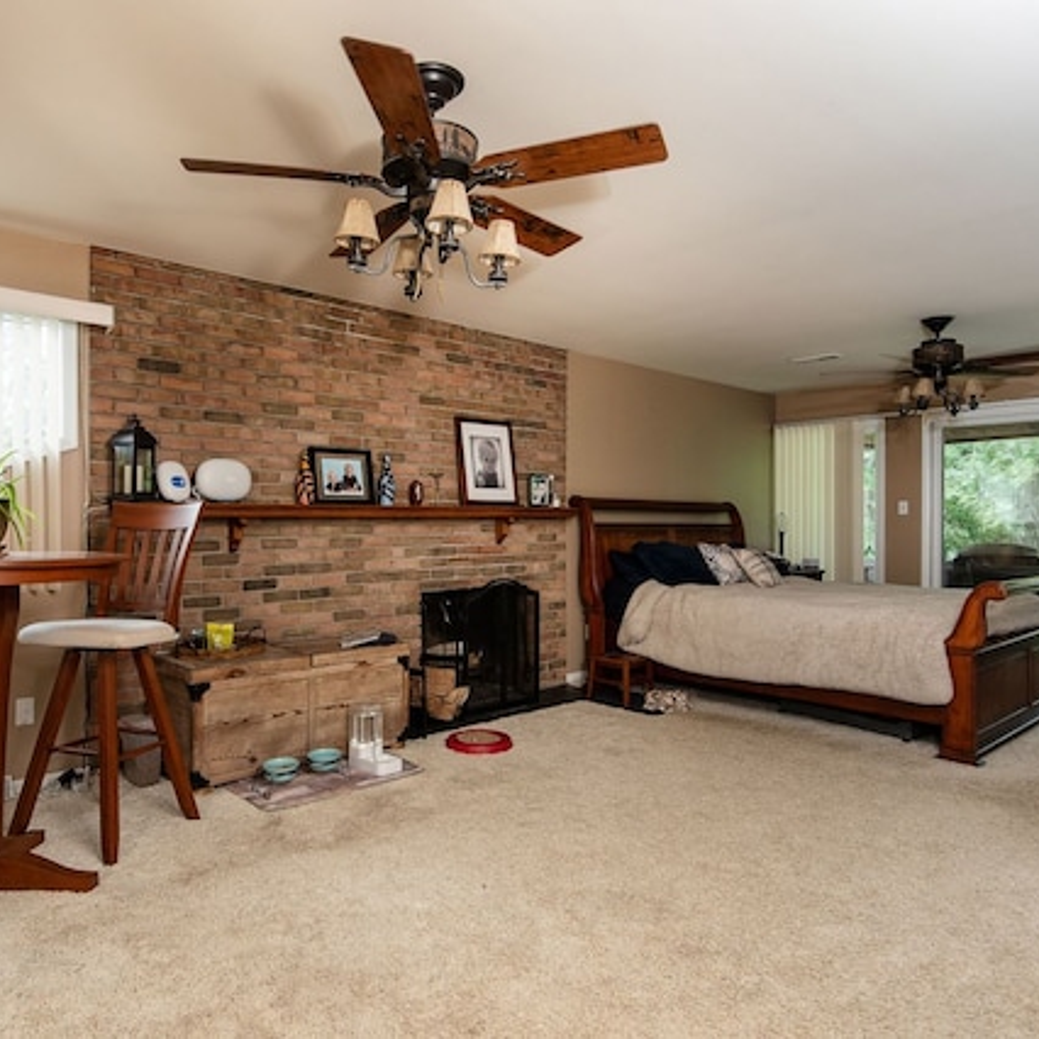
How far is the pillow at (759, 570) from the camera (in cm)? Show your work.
Endpoints: (744, 548), (772, 587)
True size ≈ 33.0 cm
Apparent size = sqrt((772 - 744)^2 + (587 - 548)^2) = 48 px
Focal length ≈ 800 px
Depth = focal length * true size / apparent size = 800 * 33.0 / 48 = 550.0 cm
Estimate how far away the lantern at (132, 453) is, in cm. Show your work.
Endpoints: (132, 415), (132, 501)
True size ≈ 37.6 cm
Apparent size = 501 - 415 = 86 px
Depth = focal length * true size / apparent size = 800 * 37.6 / 86 = 349.8 cm
